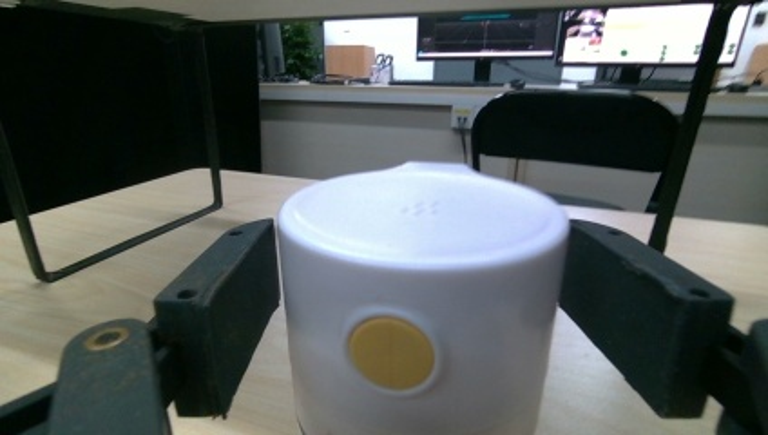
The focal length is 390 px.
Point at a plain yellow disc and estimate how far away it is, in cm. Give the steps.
Position in the image: (390, 352)
Endpoints: (350, 352), (433, 352)
Size in the image = 433 - 350 = 83 px
True size ≈ 1.4 cm
Distance = focal length · true size / size in the image = 390 · 1.4 / 83 = 6.6 cm
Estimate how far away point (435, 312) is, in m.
0.060
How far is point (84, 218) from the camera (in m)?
0.476
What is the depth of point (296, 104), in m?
1.747
